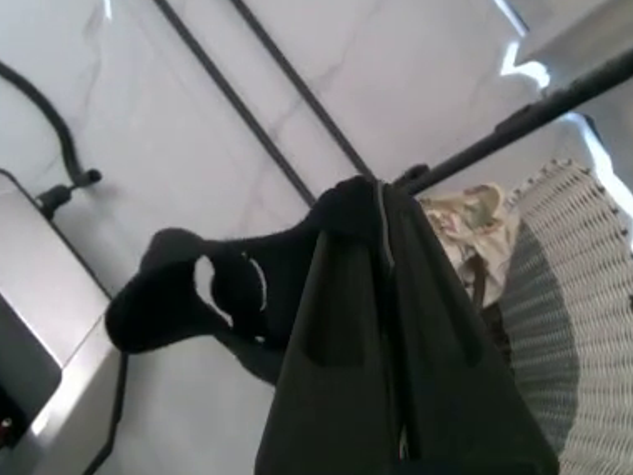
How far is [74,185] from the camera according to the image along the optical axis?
841mm

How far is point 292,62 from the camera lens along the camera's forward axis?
1.13 m

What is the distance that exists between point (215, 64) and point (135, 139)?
22.6cm

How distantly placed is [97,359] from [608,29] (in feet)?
4.05

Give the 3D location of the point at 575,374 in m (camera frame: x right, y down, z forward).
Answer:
(0.396, 0.209, 0.823)

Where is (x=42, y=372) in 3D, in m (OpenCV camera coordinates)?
(-0.317, 0.156, 0.631)

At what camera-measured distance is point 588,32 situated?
47.98 inches

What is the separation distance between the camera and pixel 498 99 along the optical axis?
1.33 meters

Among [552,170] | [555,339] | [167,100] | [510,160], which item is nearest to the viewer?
[552,170]

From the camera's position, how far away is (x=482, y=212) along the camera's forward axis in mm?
585

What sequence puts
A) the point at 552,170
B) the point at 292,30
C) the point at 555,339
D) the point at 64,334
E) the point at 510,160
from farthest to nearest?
the point at 510,160 → the point at 292,30 → the point at 555,339 → the point at 552,170 → the point at 64,334

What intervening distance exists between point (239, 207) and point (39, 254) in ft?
1.38

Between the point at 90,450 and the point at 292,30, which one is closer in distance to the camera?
the point at 90,450

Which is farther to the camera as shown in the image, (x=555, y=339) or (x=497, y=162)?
(x=497, y=162)

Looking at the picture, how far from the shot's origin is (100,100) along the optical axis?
0.96 metres

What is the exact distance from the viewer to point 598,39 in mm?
1217

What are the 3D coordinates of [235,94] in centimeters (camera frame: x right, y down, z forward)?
(-15.9, -28.2, 105.3)

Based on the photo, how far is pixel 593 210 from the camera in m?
0.79

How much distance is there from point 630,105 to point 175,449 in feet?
4.12

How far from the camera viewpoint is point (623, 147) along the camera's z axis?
4.450ft

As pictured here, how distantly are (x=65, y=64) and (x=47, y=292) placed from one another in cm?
49.7

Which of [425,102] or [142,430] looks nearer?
[142,430]

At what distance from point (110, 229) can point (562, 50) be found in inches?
43.54
